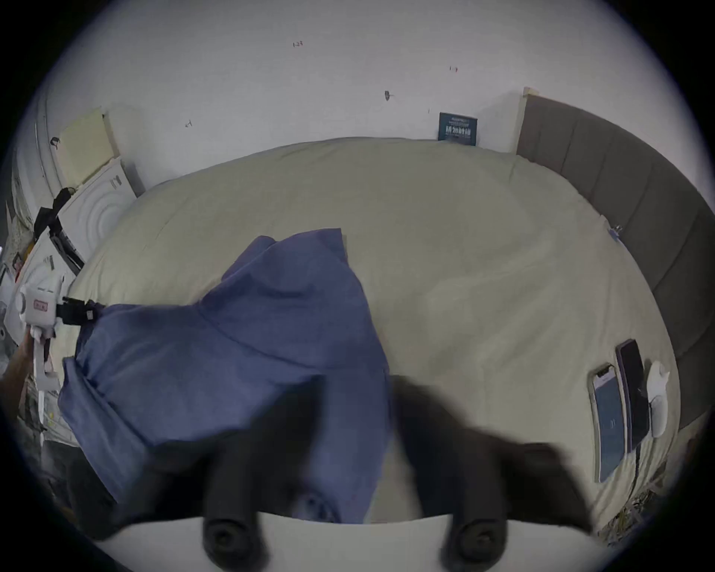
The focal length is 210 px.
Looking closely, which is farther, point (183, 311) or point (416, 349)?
point (183, 311)

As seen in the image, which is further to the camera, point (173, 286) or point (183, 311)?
point (173, 286)

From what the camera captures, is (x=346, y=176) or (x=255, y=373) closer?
(x=255, y=373)

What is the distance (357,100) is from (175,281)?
0.880 m

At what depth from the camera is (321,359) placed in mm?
167

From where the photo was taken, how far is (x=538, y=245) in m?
0.240

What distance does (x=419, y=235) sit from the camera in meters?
0.268

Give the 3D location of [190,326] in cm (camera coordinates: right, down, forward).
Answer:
(-19.3, 4.6, 19.2)

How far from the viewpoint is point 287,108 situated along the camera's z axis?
653mm

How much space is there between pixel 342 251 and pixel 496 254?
7.84 inches

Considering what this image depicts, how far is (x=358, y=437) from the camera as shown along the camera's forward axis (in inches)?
4.87

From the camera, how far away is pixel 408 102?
62.6 cm

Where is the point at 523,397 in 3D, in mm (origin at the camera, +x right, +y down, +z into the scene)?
(151, 101, 136)

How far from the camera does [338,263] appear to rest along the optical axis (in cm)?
22.6

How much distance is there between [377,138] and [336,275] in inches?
29.85

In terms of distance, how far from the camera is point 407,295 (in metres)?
0.211

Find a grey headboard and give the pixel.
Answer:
[618,194]

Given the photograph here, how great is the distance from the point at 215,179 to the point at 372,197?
594mm
